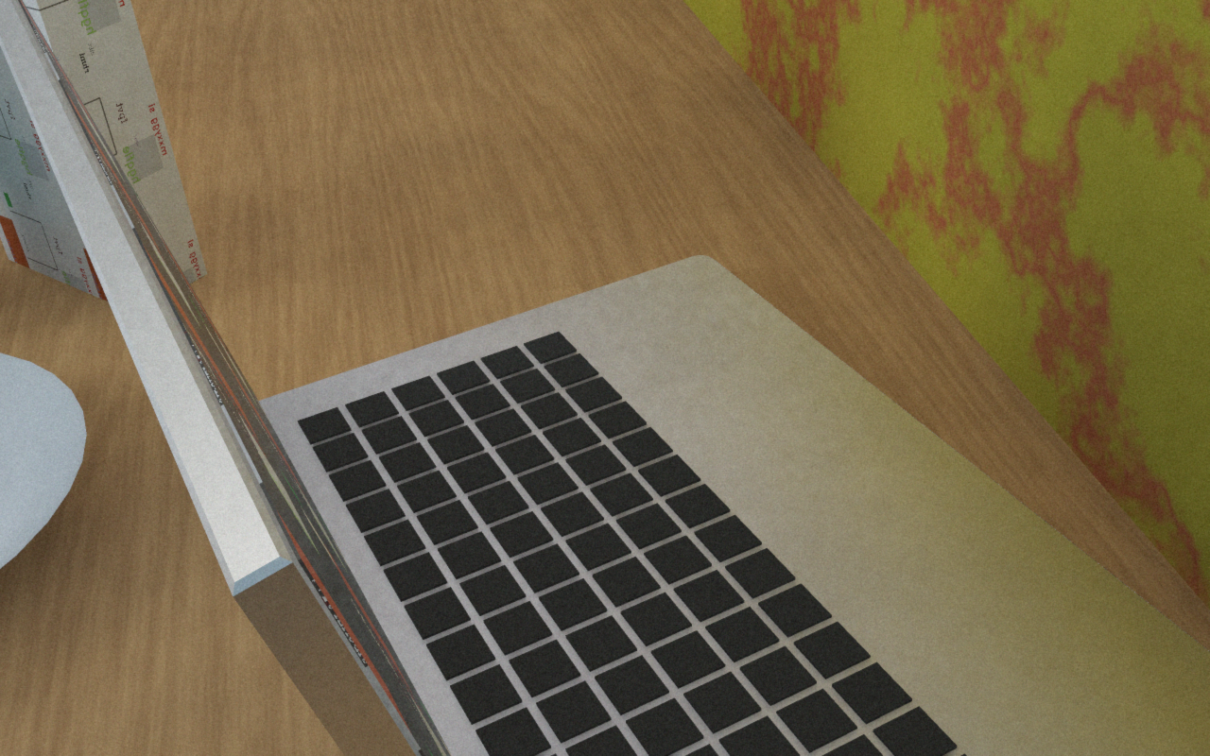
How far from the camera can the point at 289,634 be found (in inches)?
6.43

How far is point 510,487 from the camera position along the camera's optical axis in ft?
1.488

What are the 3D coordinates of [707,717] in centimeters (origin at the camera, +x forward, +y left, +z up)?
(36.6, -2.9, -9.5)

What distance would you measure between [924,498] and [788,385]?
78 millimetres

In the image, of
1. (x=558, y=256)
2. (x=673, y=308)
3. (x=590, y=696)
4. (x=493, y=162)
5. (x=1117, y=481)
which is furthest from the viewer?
(x=493, y=162)

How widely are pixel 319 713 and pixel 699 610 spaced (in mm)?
238

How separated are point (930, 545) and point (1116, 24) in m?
0.170

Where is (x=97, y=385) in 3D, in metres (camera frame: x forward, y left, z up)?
(0.546, 0.212, -0.003)

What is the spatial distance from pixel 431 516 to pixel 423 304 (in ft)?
0.526

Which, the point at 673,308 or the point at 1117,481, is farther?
the point at 673,308

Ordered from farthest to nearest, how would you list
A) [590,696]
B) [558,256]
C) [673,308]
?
[558,256] → [673,308] → [590,696]

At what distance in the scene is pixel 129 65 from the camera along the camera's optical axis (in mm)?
548

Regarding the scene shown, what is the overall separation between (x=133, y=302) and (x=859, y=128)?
18.07 inches

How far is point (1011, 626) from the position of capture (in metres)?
0.388

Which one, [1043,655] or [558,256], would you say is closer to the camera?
[1043,655]

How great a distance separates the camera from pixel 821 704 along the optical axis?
1.204 feet

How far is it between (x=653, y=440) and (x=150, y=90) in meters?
0.273

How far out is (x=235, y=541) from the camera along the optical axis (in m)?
0.162

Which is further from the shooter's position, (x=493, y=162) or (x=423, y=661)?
(x=493, y=162)

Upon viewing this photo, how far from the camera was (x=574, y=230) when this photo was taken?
628 mm

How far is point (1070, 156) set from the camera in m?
0.434

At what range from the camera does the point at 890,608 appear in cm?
39.7

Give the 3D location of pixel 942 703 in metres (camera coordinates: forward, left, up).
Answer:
(0.366, -0.095, -0.091)
